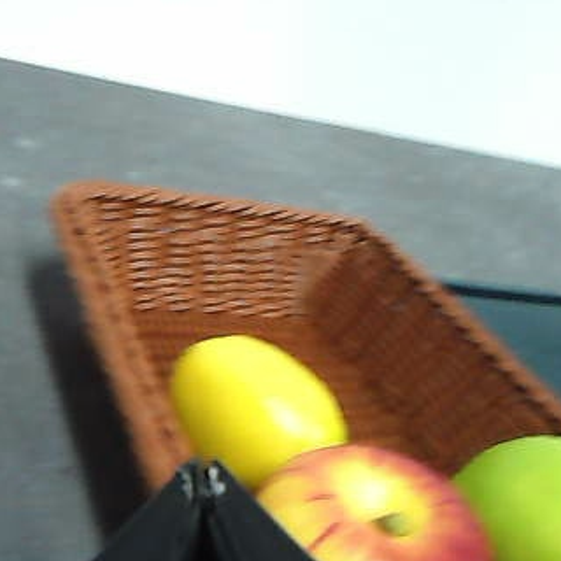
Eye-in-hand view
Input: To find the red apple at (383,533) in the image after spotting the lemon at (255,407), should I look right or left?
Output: right
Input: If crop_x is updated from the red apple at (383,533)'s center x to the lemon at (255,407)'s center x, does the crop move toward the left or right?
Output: left
